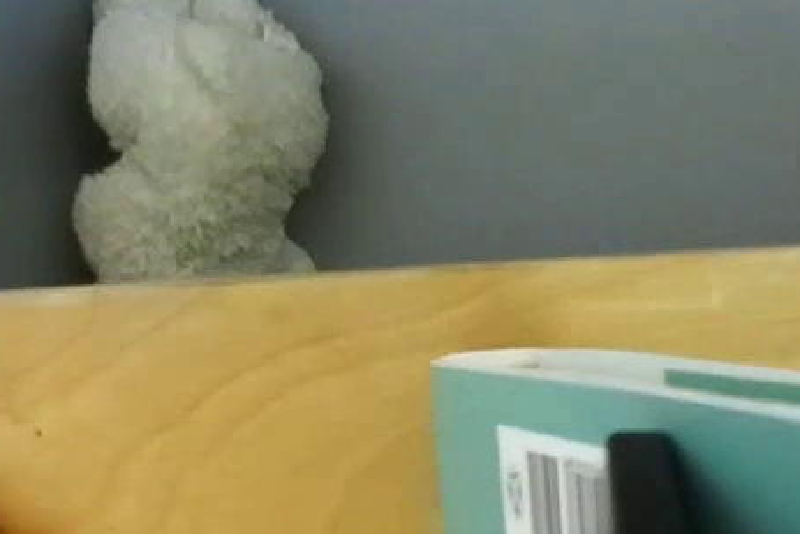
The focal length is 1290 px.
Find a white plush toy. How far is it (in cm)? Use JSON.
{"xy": [201, 69], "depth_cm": 46.5}
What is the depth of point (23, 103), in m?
0.501
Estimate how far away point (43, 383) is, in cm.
31.2
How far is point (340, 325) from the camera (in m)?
0.287
